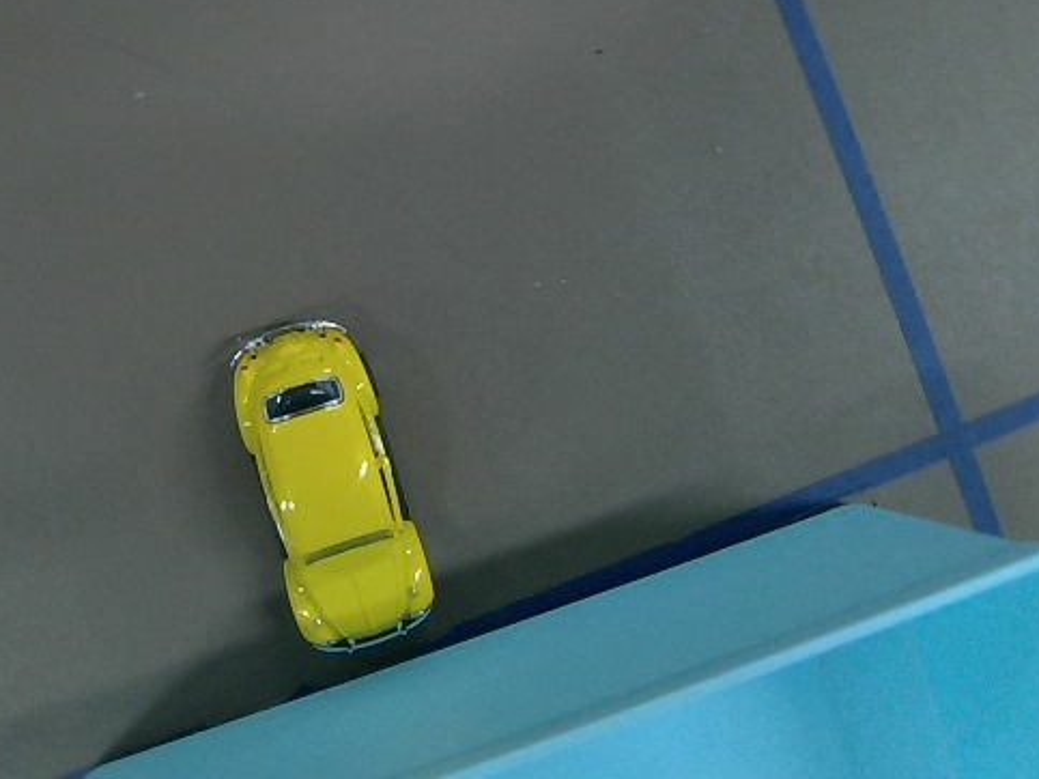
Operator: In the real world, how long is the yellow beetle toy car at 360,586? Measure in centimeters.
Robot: 11.2
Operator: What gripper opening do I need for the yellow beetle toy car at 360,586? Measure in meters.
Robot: 0.043
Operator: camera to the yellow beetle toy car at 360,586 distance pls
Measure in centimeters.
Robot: 33.3
